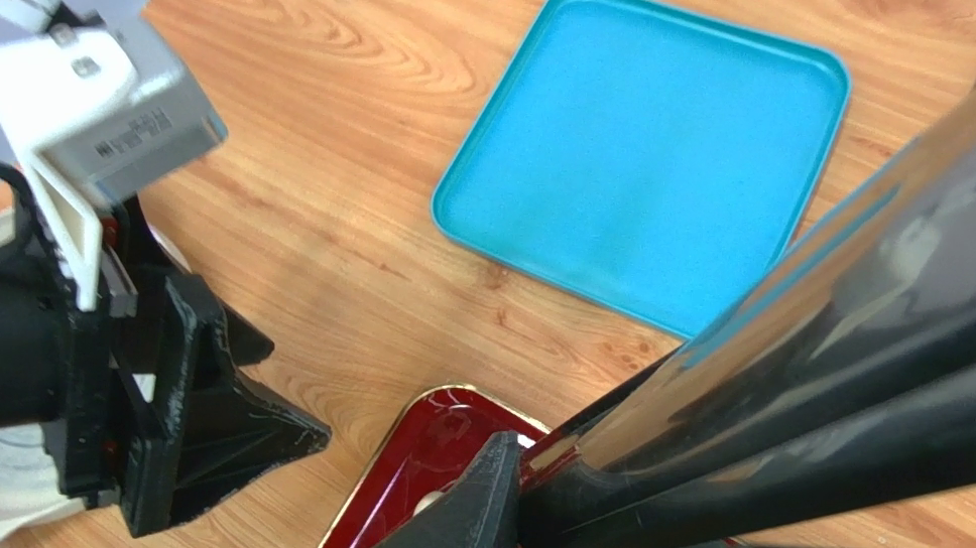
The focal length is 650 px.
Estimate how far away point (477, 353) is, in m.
0.353
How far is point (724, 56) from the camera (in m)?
0.377
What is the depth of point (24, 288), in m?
0.195
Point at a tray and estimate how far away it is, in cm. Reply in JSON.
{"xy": [629, 179], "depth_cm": 36.5}
